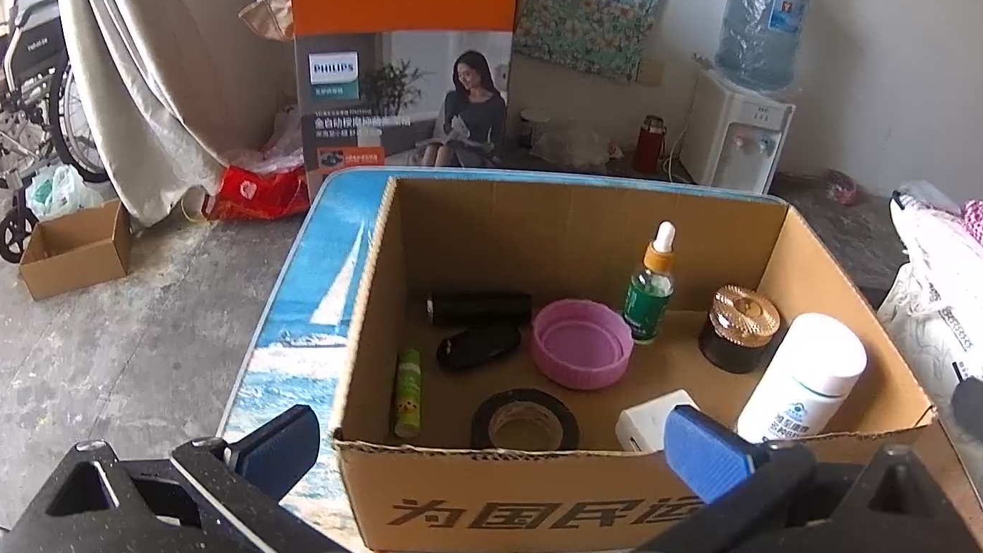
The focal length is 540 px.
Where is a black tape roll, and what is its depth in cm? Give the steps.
Position in the image: (533, 405)
Endpoints: (473, 418), (575, 419)
Size in the image = √((575 − 473)² + (419 − 418)²) = 102 px
Real size ≈ 6.5 cm
Depth = focal length × real size / size in the image = 540 × 6.5 / 102 = 34.4 cm
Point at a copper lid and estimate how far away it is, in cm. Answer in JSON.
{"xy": [744, 318], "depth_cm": 37.4}
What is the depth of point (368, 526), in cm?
24.2
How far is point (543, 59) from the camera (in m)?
1.643
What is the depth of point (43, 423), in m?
0.776
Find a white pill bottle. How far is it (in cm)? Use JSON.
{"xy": [815, 367], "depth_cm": 25.0}
